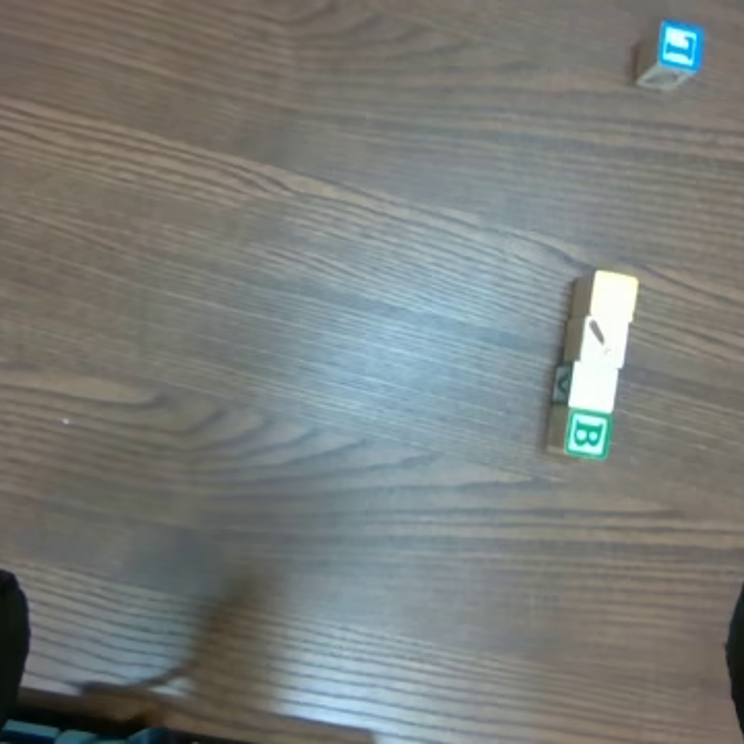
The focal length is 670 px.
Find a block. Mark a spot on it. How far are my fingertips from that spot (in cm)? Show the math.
Where the fingertips would meet: at (361, 611), depth ≈ 9.5 cm
Block: at (670, 52), depth ≈ 44.4 cm
Ahead = object depth − fingertip depth = 44.4 − 9.5 = 34.9 cm
Right of the fingertips ≈ 20.2 cm
Down from the fingertips ≈ -24.8 cm
Total distance = √(ahead² + right² + down²) = √(34.9² + 20.2² + (-24.8)²) = 47.3 cm
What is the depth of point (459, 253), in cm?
45.2
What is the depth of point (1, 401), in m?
0.41
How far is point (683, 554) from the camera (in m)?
0.47
